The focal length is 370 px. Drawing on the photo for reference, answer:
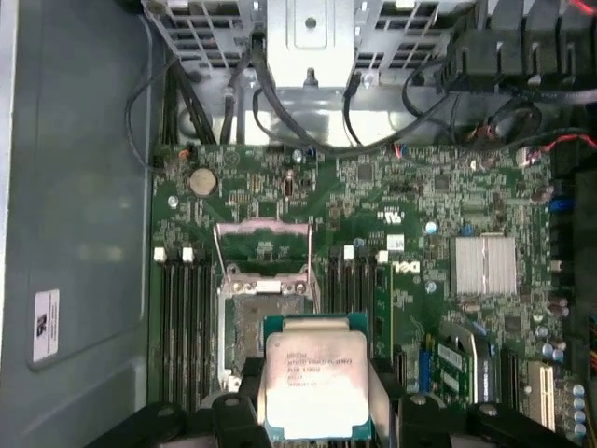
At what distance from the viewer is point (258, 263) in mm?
278

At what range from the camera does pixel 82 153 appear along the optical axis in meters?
0.188

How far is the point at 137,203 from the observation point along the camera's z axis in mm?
263

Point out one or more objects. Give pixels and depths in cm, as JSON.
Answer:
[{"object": "motherboard", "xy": [439, 206], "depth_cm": 27.9}, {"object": "cpu", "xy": [315, 378], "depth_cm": 15.5}]

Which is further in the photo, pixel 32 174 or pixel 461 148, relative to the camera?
pixel 461 148

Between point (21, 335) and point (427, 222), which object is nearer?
point (21, 335)

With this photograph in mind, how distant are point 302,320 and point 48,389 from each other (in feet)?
0.402

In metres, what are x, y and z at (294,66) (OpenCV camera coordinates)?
(-0.001, -0.089, 0.203)

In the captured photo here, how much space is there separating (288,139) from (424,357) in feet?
0.632

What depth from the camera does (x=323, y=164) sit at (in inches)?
11.12

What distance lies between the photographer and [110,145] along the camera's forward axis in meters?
0.220

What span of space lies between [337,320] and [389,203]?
5.48 inches

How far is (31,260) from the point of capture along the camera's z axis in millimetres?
150

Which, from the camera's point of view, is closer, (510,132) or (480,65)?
(480,65)

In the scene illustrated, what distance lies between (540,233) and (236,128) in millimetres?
249

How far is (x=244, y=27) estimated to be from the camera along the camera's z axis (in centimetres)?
23.6

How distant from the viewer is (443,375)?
0.237 m

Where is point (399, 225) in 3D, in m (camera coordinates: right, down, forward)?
(0.078, -0.002, 0.279)
